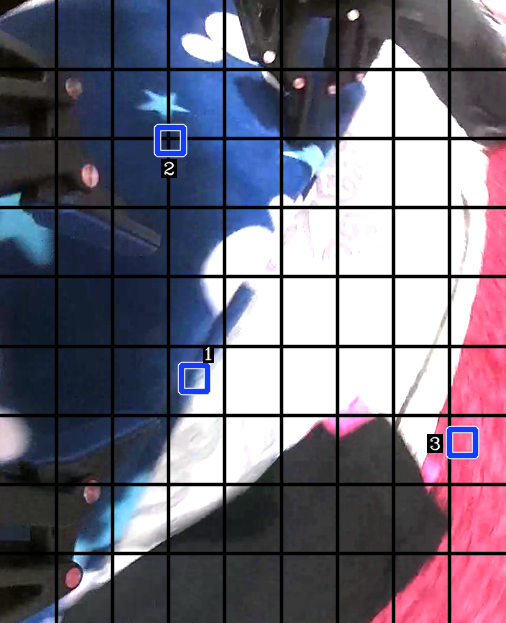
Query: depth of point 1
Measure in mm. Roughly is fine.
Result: About 158 mm
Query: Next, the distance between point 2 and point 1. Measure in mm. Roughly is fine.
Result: About 134 mm
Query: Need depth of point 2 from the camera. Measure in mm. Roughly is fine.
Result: About 157 mm
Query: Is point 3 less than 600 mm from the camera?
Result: Yes
